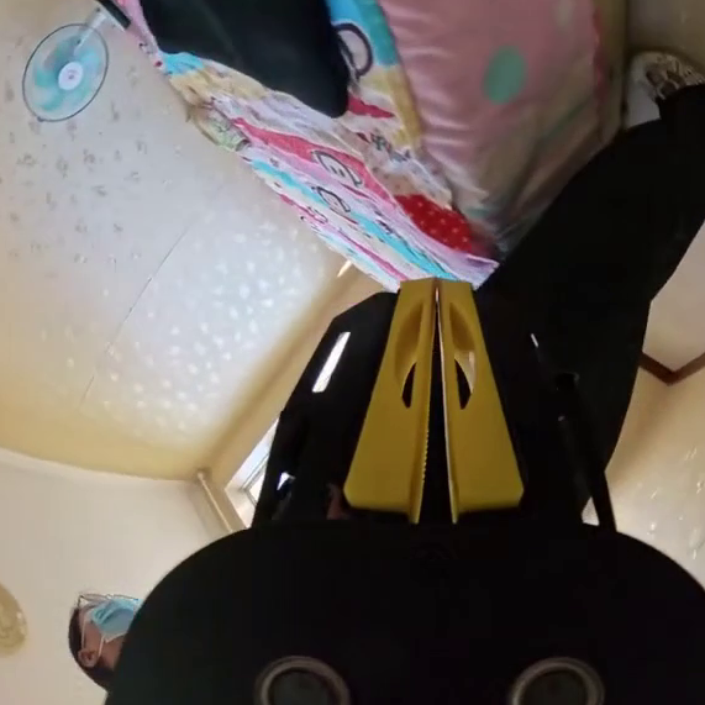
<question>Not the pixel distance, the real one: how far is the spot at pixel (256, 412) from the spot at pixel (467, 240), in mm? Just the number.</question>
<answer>2548</answer>
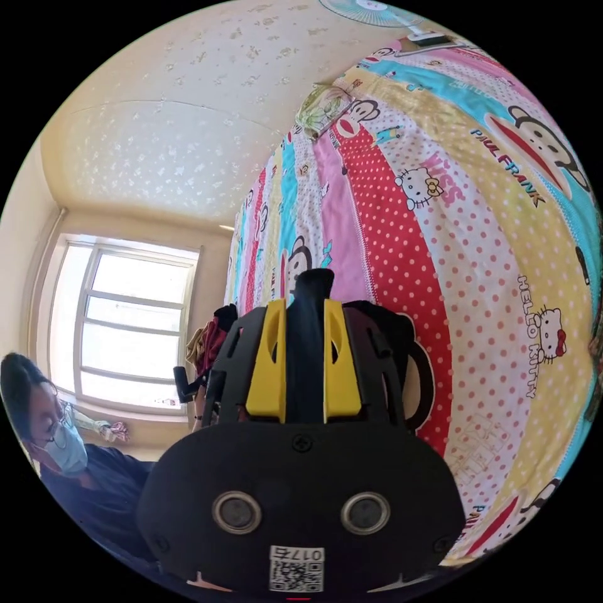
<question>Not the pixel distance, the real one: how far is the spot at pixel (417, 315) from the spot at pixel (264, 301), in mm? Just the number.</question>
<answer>473</answer>
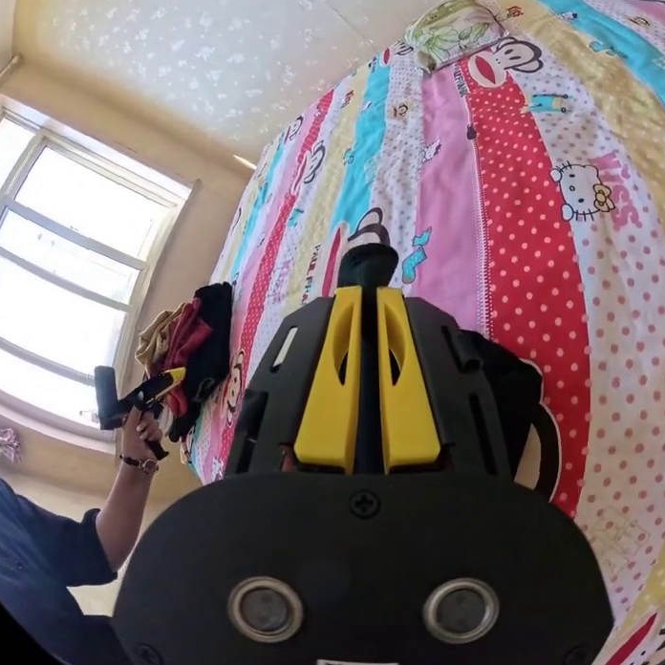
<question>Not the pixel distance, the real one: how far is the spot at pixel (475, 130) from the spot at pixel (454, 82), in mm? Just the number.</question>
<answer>210</answer>
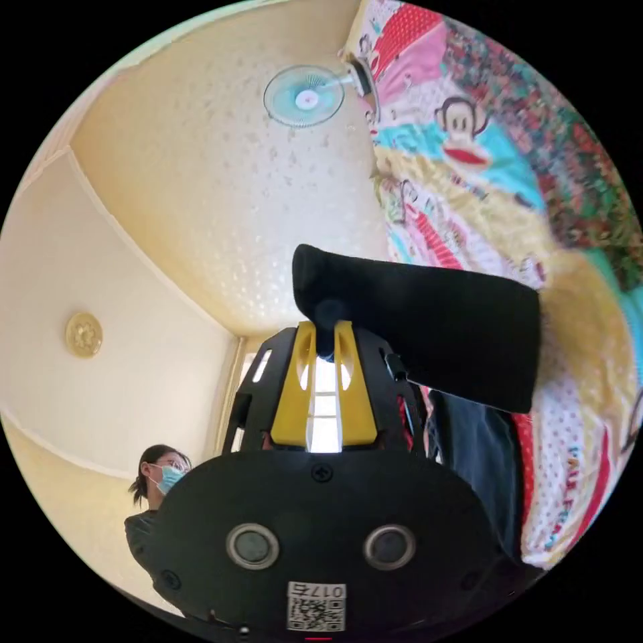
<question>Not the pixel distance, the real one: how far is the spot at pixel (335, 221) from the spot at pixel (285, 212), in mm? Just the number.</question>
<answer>360</answer>
